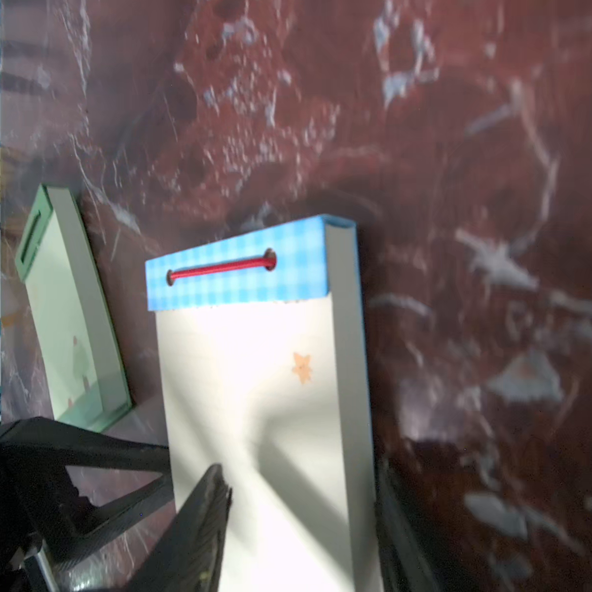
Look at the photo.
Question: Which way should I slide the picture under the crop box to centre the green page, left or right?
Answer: right

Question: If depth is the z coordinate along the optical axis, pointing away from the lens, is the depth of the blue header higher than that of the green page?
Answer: no

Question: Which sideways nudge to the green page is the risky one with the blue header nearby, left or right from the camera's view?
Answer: right

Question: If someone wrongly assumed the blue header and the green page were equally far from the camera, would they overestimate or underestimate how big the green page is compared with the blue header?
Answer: underestimate

